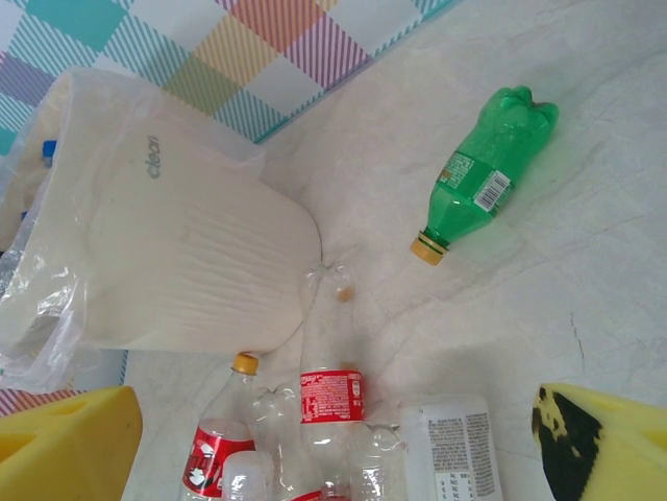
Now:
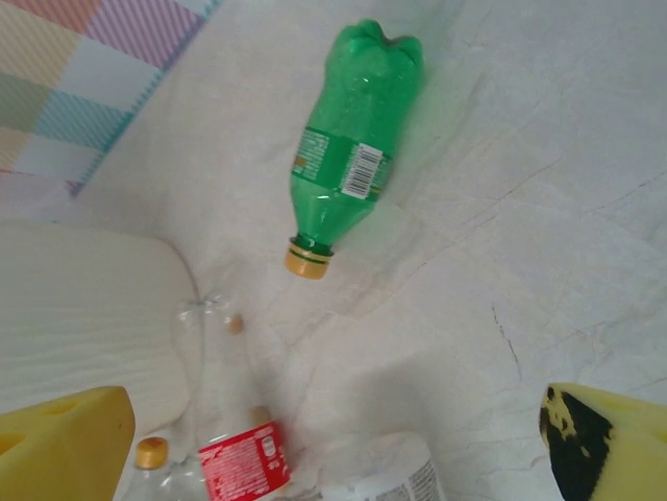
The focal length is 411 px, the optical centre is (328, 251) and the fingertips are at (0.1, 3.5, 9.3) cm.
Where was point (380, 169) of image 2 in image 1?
[505, 193]
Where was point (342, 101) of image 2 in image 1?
[490, 138]
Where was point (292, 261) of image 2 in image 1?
[417, 246]
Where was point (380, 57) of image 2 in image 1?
[525, 114]
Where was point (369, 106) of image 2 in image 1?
[509, 146]
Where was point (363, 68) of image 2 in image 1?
[511, 118]
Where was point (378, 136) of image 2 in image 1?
[510, 169]
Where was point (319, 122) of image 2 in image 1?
[468, 149]
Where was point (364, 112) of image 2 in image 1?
[505, 149]
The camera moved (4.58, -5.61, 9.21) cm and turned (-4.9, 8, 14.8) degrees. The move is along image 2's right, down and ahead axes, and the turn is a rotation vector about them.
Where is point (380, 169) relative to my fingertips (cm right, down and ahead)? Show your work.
In image 1: (505, 193)
Lens distortion: small
With the camera's turn undone = (505, 193) rotated by (4.9, -8, -14.8) degrees = (420, 125)
Shift in y = 125 - 169 = -44 px
Pixels from centre = 125 - 251 = -126 px
Depth = (focal length · move down - pixels from centre · move ahead) / shift = (411 · (-5.61) - (-126) · 9.21) / (-44) = (-2305.71 - (-1160.46)) / (-44) = -1145.25 / (-44) = 26.0 cm
Right of the camera = (x - centre x) · depth / focal length = (380 - 328) · 26.0 / 411 = 3.3 cm
Down from the camera = (y - centre y) · depth / focal length = (169 - 251) · 26.0 / 411 = -5.2 cm
From the fingertips = (right, down, depth) - fingertips = (3.3, -5.2, 26.0) - (0.1, 3.5, 9.3) = (3.2, -8.7, 16.7) cm
If I closed now, would that point be between the fingertips? no
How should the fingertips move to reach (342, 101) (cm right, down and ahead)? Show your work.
In image 1: (490, 138)
Lens distortion: small
With the camera's turn undone = (490, 138) rotated by (4.9, -8, -14.8) degrees = (393, 74)
Shift in x = 393 - 342 = 51 px
Pixels from centre = 393 - 328 = 65 px
Depth = (focal length · move right - pixels from centre · move ahead) / shift = (411 · 4.58 - 65 · 9.21) / 51 = (1882.38 - 598.65) / 51 = 1283.73 / 51 = 25.2 cm
Right of the camera = (x - centre x) · depth / focal length = (342 - 328) · 25.2 / 411 = 0.9 cm
Down from the camera = (y - centre y) · depth / focal length = (101 - 251) · 25.2 / 411 = -9.2 cm
From the fingertips = (right, down, depth) - fingertips = (0.9, -9.2, 25.2) - (0.1, 3.5, 9.3) = (0.8, -12.7, 15.9) cm
If I closed now, would that point be between the fingertips? no
